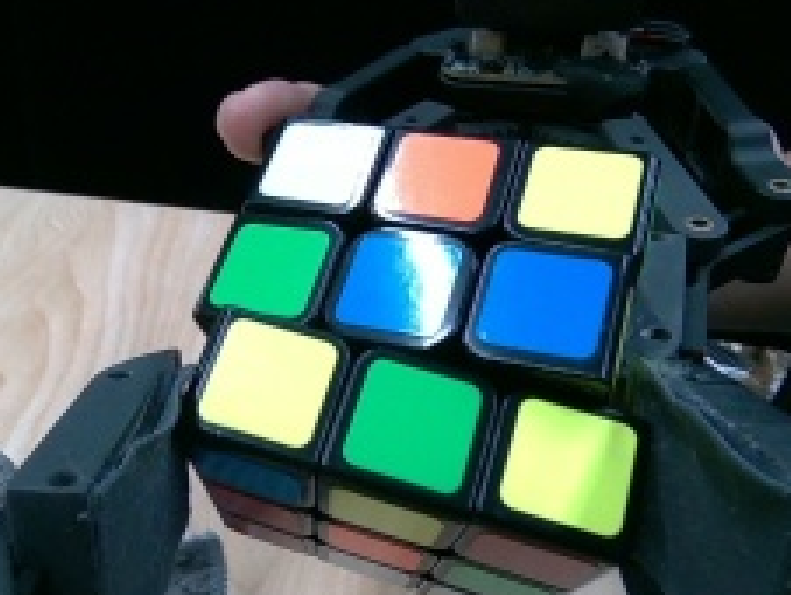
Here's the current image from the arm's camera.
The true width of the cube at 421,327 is 5.3 cm.
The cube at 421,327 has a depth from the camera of 10.8 cm.
